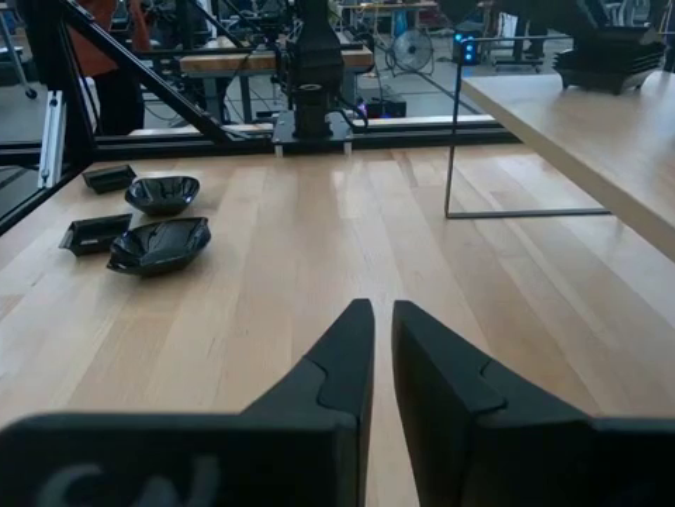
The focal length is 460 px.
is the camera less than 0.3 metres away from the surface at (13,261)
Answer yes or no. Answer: no
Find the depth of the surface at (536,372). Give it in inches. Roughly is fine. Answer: 12 inches
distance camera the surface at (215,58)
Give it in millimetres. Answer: 1586 millimetres
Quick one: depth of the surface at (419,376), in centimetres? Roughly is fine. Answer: 8 centimetres
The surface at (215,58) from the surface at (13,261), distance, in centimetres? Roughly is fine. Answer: 131 centimetres
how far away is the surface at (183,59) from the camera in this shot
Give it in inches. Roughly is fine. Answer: 63 inches
